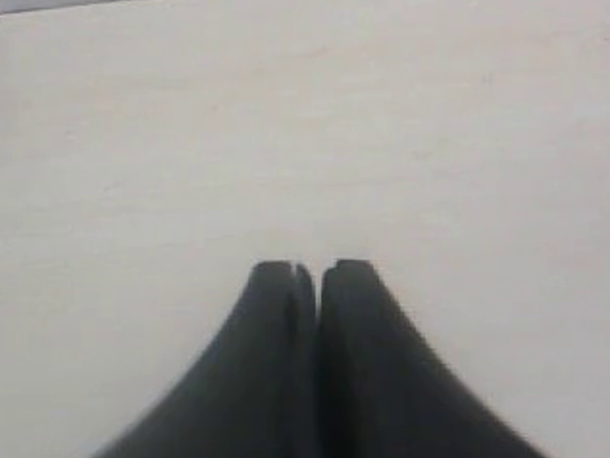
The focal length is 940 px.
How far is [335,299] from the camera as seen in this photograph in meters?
0.107

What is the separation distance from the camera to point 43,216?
0.475m

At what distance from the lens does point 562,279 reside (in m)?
0.395

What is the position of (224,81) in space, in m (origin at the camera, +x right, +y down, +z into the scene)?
(-0.048, -0.088, 0.561)

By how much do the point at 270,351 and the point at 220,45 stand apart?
0.526 meters

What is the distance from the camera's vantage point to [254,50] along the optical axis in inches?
23.23

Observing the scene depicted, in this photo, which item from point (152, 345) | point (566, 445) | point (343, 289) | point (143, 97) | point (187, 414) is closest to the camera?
point (187, 414)

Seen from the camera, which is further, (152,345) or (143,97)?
(143,97)

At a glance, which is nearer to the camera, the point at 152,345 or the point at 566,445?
the point at 566,445

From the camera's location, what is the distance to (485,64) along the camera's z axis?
1.775 ft

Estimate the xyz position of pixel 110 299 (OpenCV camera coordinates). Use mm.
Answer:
(-84, 30, 419)

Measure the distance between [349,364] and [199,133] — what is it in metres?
0.438

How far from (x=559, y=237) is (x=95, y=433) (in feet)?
0.681

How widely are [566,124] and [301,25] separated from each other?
0.665ft

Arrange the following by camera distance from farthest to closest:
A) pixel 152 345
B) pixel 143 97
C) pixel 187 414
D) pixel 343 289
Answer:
pixel 143 97, pixel 152 345, pixel 343 289, pixel 187 414

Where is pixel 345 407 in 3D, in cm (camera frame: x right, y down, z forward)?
(0.4, 1.6, 8.7)

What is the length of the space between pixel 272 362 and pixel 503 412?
0.889ft

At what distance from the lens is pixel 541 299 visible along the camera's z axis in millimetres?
387

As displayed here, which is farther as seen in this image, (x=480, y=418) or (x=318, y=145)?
(x=318, y=145)

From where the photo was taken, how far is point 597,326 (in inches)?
14.67

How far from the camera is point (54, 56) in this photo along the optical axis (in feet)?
2.019

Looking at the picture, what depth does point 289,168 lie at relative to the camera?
1.581ft

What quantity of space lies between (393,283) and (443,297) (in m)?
0.023
